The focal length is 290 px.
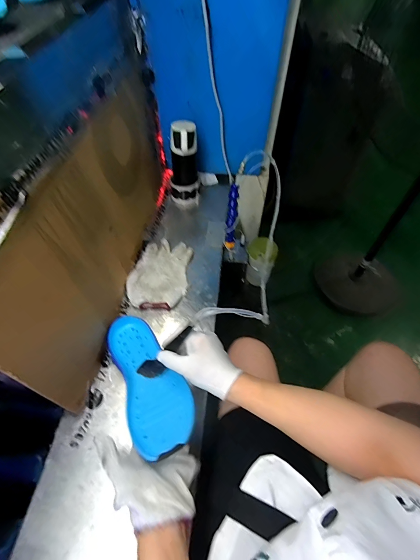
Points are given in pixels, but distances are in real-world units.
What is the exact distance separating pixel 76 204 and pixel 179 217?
413 millimetres

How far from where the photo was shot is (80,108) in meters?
0.457

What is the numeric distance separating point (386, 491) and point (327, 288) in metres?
1.331

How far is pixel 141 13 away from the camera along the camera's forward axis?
586mm

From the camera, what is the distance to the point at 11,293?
1.071ft

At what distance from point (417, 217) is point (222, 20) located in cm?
177.7

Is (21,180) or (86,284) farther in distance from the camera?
(86,284)

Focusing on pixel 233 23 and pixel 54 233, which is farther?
pixel 233 23

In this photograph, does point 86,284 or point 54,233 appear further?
point 86,284

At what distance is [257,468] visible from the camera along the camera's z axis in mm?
384

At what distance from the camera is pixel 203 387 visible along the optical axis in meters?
0.435

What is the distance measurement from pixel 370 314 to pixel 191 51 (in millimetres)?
1355

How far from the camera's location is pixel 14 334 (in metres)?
0.341

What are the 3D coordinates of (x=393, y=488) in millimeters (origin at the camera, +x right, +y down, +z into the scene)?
(167, 190, 266)

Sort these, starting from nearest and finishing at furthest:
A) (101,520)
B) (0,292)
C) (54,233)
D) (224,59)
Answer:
(0,292) < (54,233) < (101,520) < (224,59)

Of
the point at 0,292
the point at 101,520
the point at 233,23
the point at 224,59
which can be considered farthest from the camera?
the point at 224,59

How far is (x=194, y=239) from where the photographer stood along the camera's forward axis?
79.1 centimetres

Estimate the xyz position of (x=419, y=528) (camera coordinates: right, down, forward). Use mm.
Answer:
(154, 183, 215)

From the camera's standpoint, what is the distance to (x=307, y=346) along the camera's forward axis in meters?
1.360

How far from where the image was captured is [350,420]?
353mm

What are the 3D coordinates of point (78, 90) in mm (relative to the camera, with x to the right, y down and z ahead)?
(-204, -294, 453)

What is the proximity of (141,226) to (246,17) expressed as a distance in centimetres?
47.7

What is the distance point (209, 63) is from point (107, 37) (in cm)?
22.2
